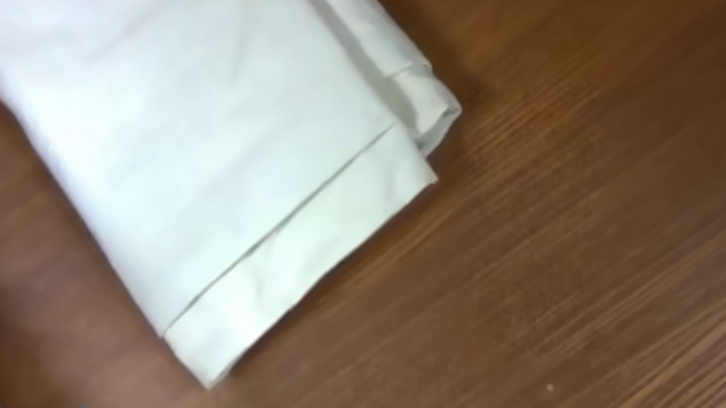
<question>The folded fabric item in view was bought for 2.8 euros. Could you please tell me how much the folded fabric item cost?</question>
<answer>The folded fabric item cost 2.8 euros.</answer>
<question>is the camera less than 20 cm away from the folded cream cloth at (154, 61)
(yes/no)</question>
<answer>no</answer>
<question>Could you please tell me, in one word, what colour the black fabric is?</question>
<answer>White</answer>
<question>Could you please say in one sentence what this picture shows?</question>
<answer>A folded piece of white fabric with a stitched hem lies on a brown wooden surface.</answer>
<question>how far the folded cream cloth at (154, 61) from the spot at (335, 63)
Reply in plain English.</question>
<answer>Looks like 9.0 cm.</answer>
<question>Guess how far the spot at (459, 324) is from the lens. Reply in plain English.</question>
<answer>About 34.2 cm from the camera.</answer>
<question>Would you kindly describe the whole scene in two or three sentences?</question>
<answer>A folded white cloth item with a wide hem enters from the upper left and rests on a brown surface with visible wood grain. The rest of the surface is mostly bare, and the image is slightly blurry.</answer>
